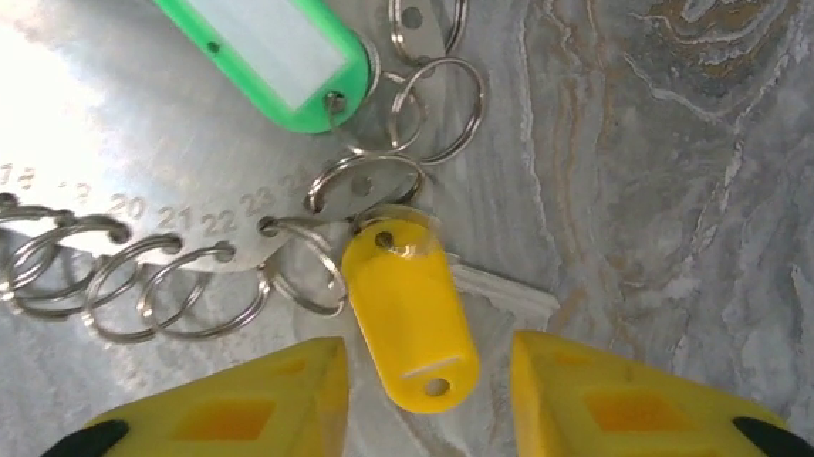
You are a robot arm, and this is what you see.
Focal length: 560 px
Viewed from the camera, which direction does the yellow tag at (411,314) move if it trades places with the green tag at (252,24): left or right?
Left.
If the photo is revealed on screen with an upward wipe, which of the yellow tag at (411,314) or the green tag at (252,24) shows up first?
The yellow tag.
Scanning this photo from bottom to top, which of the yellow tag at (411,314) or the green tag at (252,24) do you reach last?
The green tag.
